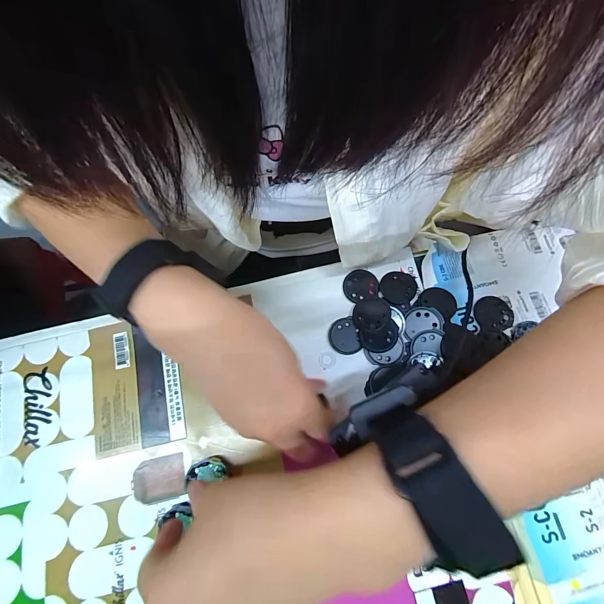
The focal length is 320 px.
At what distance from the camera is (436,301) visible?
0.845 feet

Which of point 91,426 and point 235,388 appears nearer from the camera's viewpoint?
point 235,388

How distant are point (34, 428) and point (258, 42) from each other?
0.988ft

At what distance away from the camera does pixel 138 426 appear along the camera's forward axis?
0.802 ft

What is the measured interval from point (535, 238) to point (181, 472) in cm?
34.7

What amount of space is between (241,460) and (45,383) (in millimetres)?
170

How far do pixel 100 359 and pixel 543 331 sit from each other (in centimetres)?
29.6

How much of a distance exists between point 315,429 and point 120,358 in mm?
172

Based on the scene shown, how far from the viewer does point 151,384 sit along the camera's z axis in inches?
9.93

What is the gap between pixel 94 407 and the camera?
0.248 m

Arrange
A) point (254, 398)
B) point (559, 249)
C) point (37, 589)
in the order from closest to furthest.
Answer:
point (254, 398)
point (37, 589)
point (559, 249)

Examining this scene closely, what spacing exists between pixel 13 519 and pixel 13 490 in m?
0.019

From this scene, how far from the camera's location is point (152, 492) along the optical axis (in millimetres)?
232

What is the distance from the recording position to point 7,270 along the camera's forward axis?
529 millimetres

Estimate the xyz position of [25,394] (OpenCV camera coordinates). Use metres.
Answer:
(-0.219, 0.073, 0.252)

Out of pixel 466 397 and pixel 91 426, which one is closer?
pixel 466 397

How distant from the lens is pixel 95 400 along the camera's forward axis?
0.820 ft

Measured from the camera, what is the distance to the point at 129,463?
23.6 centimetres

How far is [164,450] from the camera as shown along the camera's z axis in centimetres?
23.8

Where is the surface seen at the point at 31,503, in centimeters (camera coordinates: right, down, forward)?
(-19.7, 14.6, 23.1)

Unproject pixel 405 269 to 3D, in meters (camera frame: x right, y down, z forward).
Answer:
(0.089, -0.028, 0.273)

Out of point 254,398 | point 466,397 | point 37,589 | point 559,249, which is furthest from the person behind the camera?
point 559,249

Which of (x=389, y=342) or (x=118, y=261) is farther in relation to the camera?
(x=389, y=342)
